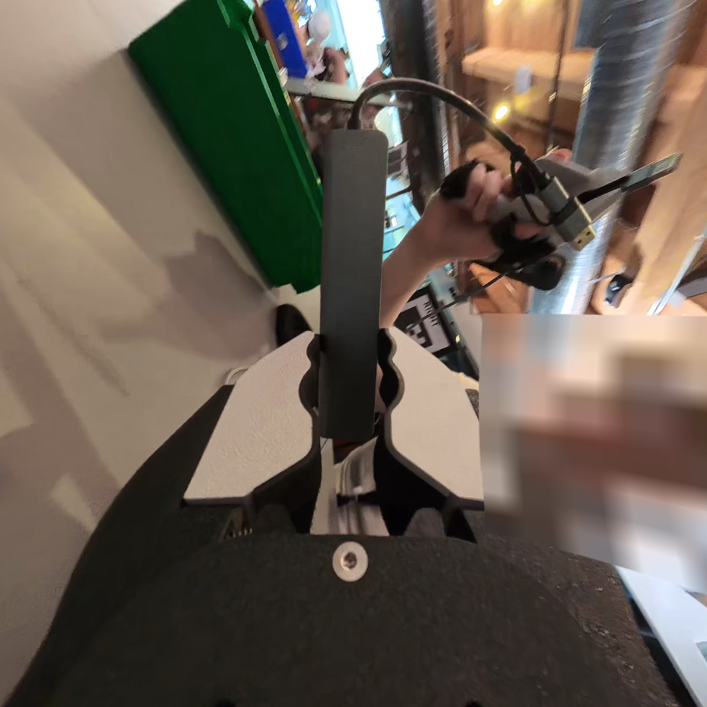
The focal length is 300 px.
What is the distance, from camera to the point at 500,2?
3.810 metres

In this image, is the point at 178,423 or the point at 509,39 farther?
the point at 509,39

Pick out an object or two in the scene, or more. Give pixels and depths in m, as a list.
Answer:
- dark grey hub (352, 275): 0.129 m
- beige table (88, 245): 0.166 m
- green bin (229, 145): 0.312 m

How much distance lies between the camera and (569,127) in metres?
3.213

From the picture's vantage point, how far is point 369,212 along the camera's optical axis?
0.124 m

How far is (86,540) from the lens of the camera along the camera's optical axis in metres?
0.123

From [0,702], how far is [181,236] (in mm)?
266

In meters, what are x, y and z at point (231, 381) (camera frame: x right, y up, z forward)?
(-0.107, -0.024, 0.260)

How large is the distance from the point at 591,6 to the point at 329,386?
309.2 centimetres

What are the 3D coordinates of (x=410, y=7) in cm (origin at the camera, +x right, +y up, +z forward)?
(89.7, 545.9, 467.6)

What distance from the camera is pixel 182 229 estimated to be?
259 millimetres

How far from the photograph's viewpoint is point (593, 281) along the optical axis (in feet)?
9.574

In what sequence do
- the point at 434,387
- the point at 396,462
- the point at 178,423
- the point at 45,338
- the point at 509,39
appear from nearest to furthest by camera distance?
1. the point at 396,462
2. the point at 434,387
3. the point at 45,338
4. the point at 178,423
5. the point at 509,39

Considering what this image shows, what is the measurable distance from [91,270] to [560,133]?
15.449 ft

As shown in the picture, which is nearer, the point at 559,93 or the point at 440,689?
the point at 440,689

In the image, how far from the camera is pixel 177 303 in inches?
8.78

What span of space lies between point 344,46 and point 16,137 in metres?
6.654

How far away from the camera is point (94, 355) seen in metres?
0.151
